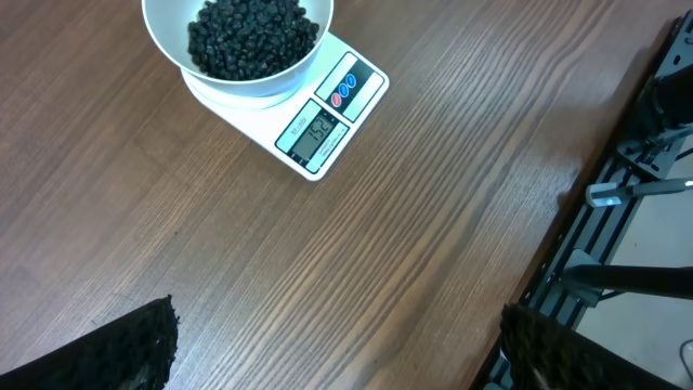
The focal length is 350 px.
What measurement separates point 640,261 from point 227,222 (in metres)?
0.48

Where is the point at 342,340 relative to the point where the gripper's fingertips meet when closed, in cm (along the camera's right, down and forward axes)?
(-0.4, 11.8, 27.2)

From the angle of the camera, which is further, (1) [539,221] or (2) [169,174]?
(1) [539,221]

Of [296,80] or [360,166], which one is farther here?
[360,166]

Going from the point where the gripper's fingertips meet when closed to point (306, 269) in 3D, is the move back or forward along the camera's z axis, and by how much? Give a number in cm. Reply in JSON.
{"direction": "forward", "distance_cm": 28.1}

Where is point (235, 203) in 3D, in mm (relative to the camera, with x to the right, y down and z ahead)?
(-121, 7, 380)

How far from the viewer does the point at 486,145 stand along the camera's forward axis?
420mm

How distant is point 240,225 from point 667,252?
0.51 metres

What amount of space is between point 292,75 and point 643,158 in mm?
403

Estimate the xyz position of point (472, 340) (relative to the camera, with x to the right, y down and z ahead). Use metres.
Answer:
(0.137, 0.158, 0.382)

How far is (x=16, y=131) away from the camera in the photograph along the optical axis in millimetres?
371

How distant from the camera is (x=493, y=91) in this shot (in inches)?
17.05

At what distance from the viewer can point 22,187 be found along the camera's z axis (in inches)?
14.25

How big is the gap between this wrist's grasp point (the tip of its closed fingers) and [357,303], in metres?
0.29

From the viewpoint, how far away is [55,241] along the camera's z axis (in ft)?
1.17

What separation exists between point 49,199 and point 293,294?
27.4 cm

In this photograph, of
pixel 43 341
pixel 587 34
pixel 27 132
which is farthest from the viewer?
pixel 587 34

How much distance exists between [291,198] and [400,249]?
5.19 inches

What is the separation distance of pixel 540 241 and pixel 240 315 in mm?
347

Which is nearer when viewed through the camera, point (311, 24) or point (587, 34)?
point (311, 24)

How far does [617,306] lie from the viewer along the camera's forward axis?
1.306 feet

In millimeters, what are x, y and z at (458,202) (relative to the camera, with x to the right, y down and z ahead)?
(128, 7, 405)

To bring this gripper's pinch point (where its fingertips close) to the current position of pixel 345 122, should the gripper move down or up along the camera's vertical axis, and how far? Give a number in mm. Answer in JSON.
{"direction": "up", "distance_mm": 115}

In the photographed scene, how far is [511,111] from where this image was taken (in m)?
0.43

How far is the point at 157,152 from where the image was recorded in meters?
0.38

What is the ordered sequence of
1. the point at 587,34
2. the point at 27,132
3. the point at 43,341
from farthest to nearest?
the point at 587,34 → the point at 27,132 → the point at 43,341

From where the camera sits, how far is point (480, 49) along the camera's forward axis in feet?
1.45
